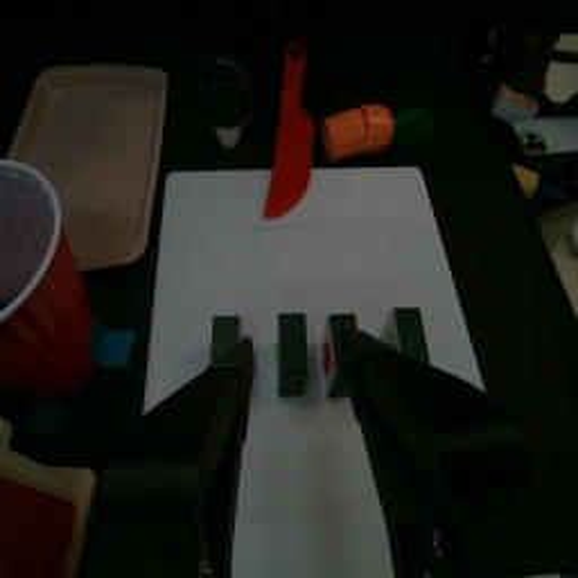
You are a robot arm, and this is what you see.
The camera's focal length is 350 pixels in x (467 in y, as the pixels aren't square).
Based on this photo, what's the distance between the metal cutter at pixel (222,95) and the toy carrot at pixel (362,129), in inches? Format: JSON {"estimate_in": 6.1}
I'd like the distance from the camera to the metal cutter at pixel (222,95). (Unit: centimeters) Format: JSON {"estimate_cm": 37.6}
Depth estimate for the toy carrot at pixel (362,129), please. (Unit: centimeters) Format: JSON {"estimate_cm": 33.6}
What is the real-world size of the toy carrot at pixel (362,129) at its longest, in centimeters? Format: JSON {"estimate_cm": 11.7}
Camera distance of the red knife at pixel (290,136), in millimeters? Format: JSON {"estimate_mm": 352}
